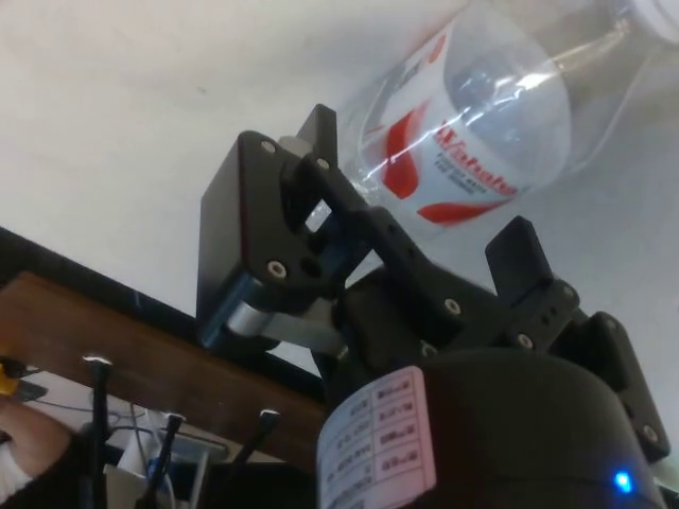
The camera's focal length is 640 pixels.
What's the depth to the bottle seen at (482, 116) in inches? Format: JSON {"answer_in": 8.2}
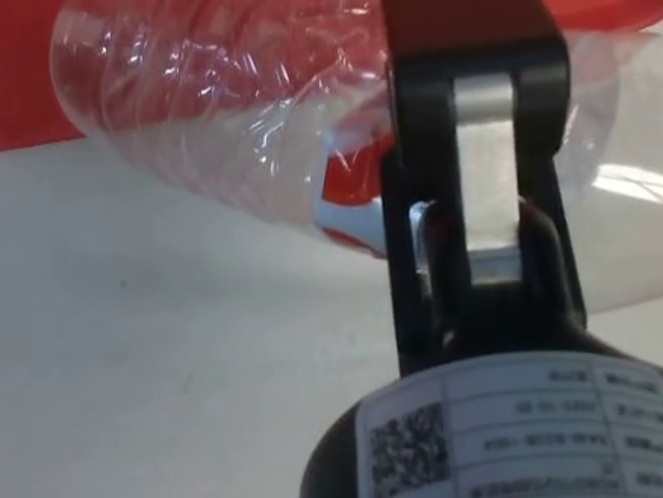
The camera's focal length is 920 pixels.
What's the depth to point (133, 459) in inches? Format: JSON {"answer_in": 22.2}
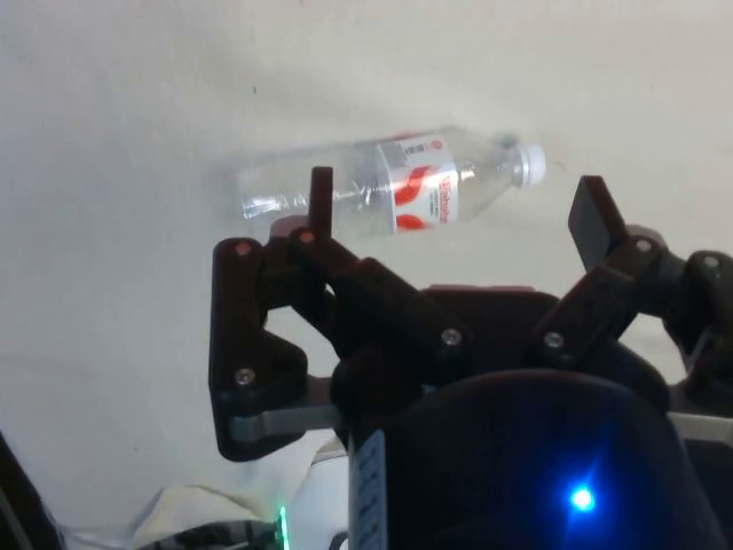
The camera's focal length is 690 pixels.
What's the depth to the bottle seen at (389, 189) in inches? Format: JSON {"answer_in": 19.2}
